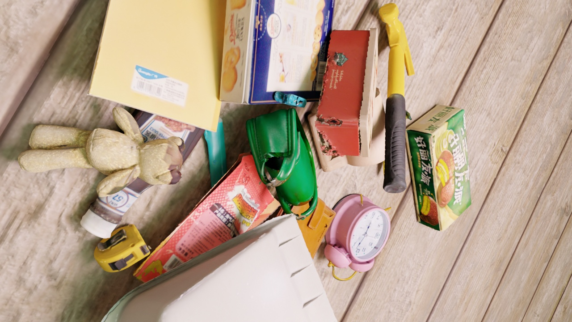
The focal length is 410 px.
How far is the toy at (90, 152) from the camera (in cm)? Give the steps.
Edges: (20, 167), (181, 139)
Real size ≈ 16.6 cm
Size in pixels = √((181 - 20)² + (167 - 139)²) = 163 px
Distance = focal length × real size / size in pixels = 410 × 16.6 / 163 = 41.8 cm
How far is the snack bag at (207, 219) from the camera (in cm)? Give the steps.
Edges: (251, 155), (139, 280)
Real size ≈ 22.2 cm
Size in pixels = √((251 - 139)² + (280 - 155)²) = 168 px
Distance = focal length × real size / size in pixels = 410 × 22.2 / 168 = 54.2 cm
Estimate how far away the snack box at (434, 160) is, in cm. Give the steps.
Edges: (433, 107), (444, 230)
Real size ≈ 25.3 cm
Size in pixels = √((444 - 433)² + (230 - 107)²) = 123 px
Distance = focal length × real size / size in pixels = 410 × 25.3 / 123 = 84.3 cm
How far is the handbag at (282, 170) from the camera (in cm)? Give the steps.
Edges: (269, 113), (302, 219)
Real size ≈ 14.7 cm
Size in pixels = √((302 - 269)² + (219 - 113)²) = 111 px
Distance = focal length × real size / size in pixels = 410 × 14.7 / 111 = 54.3 cm
